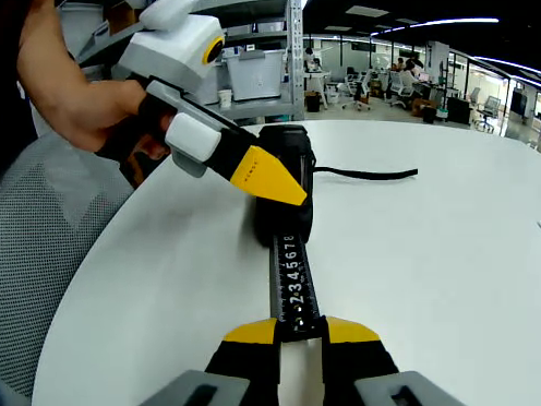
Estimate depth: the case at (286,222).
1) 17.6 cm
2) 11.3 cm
1
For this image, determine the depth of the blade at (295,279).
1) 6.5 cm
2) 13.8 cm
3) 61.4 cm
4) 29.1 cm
2
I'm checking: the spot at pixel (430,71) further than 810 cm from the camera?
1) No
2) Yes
1
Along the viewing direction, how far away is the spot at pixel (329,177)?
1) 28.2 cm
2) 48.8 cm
1
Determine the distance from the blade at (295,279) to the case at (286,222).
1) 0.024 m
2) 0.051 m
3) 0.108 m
2
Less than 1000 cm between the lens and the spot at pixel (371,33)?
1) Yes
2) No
1
